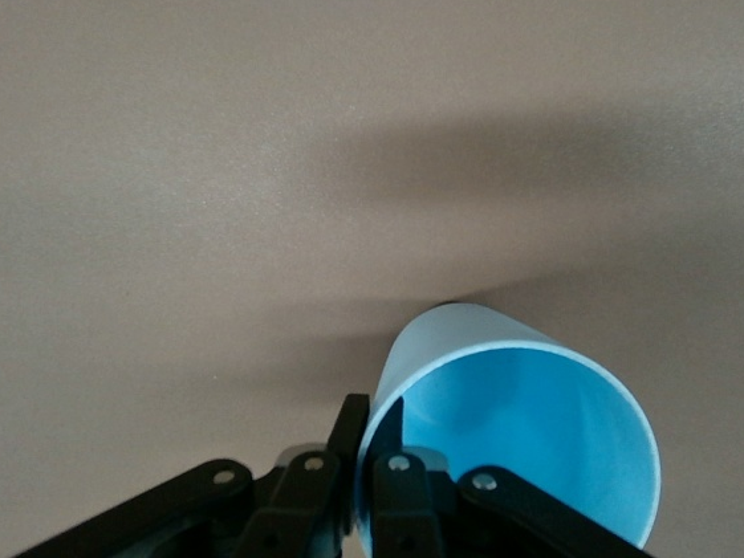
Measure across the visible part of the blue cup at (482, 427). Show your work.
Real span ≈ 7.2 cm
Opposite edges: (365, 432), (648, 422)
Span in the image = √((648 − 365)² + (432 − 422)²) = 283 px
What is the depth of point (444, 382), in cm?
21.0
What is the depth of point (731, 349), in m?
0.20
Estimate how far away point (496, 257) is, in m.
0.20
